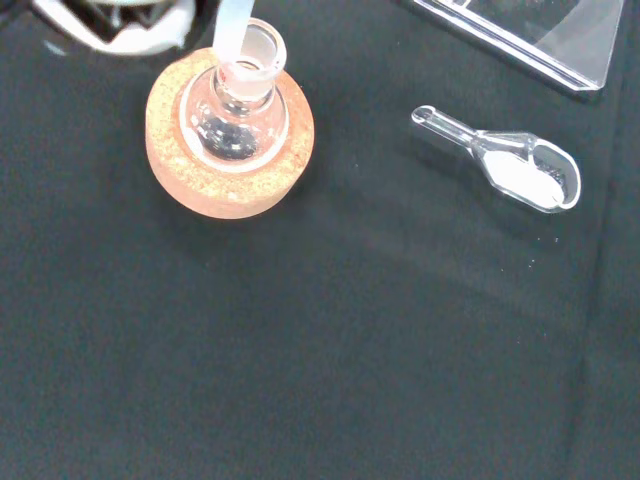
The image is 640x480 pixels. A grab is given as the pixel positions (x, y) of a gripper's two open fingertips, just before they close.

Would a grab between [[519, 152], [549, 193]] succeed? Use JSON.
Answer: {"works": false, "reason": "too_narrow"}

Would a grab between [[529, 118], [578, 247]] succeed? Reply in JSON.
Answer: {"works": true}

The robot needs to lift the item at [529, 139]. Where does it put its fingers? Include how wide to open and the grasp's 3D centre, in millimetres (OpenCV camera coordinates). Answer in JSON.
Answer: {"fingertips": [[496, 114], [573, 232]], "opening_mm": 82, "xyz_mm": [124, -40, 360]}

